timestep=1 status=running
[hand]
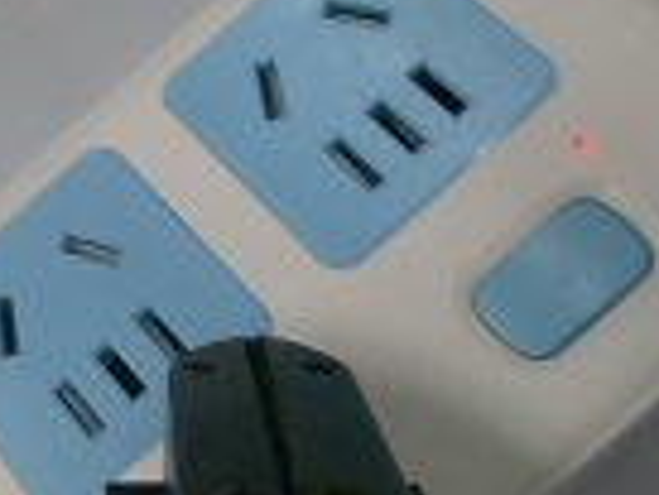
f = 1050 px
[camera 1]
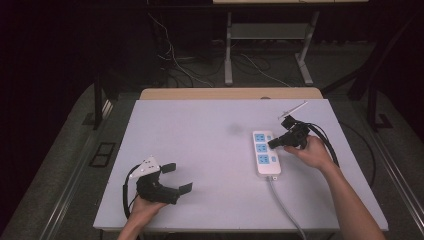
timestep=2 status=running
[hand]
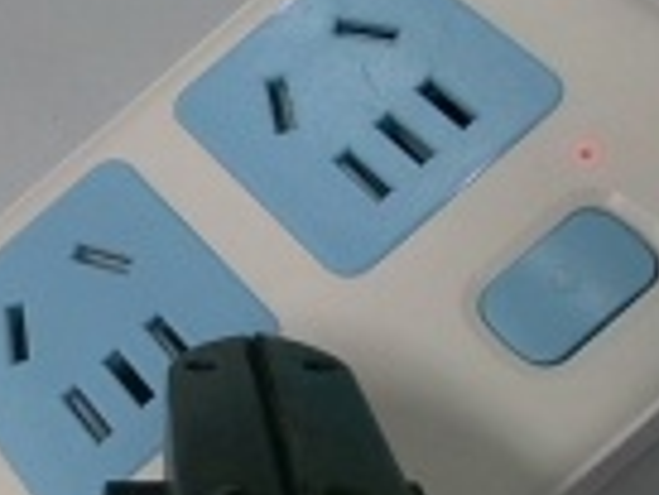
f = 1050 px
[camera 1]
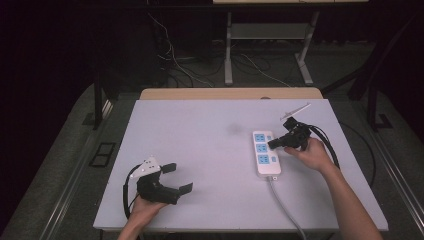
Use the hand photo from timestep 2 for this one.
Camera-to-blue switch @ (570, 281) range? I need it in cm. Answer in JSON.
{"estimate_cm": 11.6}

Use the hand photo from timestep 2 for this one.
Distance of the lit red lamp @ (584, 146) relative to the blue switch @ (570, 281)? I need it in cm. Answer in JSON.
{"estimate_cm": 1.6}

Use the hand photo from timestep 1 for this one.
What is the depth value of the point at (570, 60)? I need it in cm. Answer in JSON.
{"estimate_cm": 12.4}

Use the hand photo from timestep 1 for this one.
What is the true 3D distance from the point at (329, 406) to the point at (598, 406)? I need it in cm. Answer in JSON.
{"estimate_cm": 3.8}

